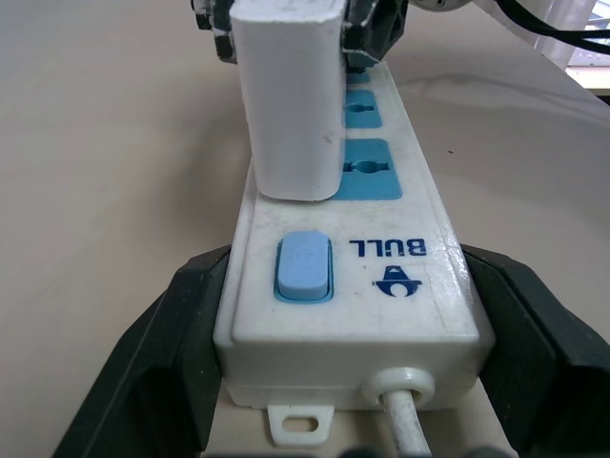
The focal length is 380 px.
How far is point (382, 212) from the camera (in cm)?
9.9
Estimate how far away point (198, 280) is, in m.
0.079
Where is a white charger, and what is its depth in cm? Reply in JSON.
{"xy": [291, 94], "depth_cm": 7.6}
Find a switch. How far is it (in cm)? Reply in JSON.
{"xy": [305, 266], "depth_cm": 8.3}
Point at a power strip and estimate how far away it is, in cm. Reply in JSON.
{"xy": [356, 286], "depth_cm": 8.2}
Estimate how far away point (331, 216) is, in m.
0.098
